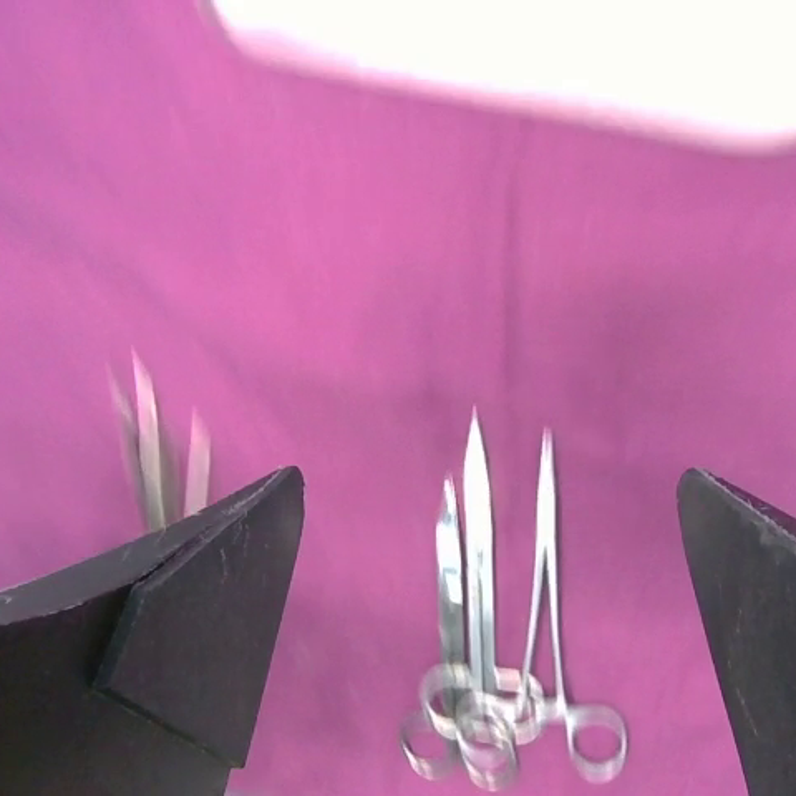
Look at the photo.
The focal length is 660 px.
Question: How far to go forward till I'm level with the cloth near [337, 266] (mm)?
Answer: Approximately 119 millimeters.

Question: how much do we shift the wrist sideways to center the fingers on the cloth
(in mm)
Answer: 59 millimeters to the left.

